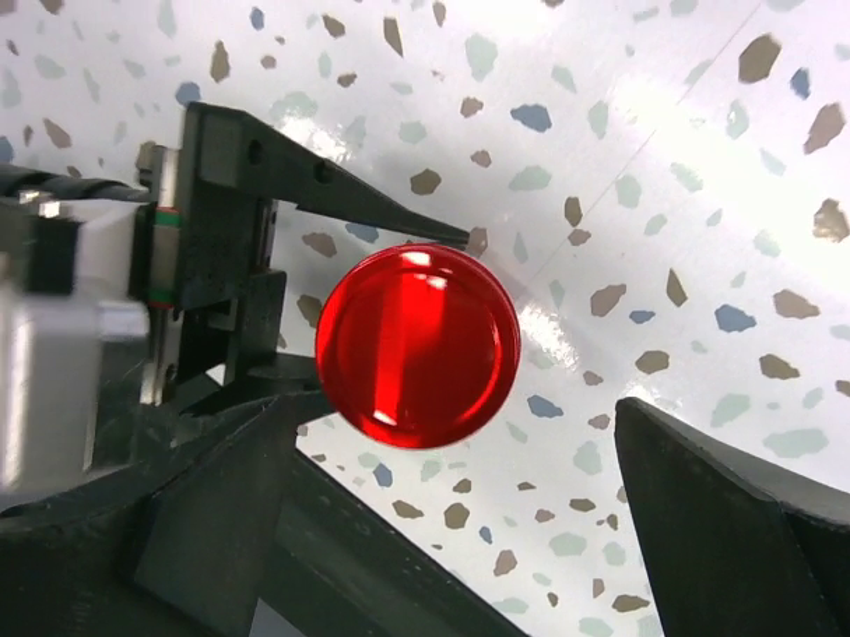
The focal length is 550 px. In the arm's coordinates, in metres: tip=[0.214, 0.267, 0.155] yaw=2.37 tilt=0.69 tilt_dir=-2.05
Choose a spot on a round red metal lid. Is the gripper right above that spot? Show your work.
Round red metal lid: pixel (417, 328)
Going straight down, the gripper lands at: (467, 390)
Error right in the picture: about -0.015 m
Error up in the picture: about 0.019 m
Picture right, in the arm's axes = (cos(yaw), sin(yaw)) = (cos(2.37), sin(2.37)) = (-0.717, 0.697)
Picture up, in the arm's axes = (-sin(yaw), cos(yaw)) = (-0.697, -0.717)
Move = error right * picture right + error up * picture up = -0.015 * (-0.717, 0.697) + 0.019 * (-0.697, -0.717) = (-0.002, -0.024) m
Target = tip + move = (0.214, 0.267) + (-0.002, -0.024) = (0.212, 0.243) m
Distance to move = sqrt((-0.002)^2 + (-0.024)^2) = 0.024 m
Lined up (within 0.02 m)? 0.024 >= 0.02, so no
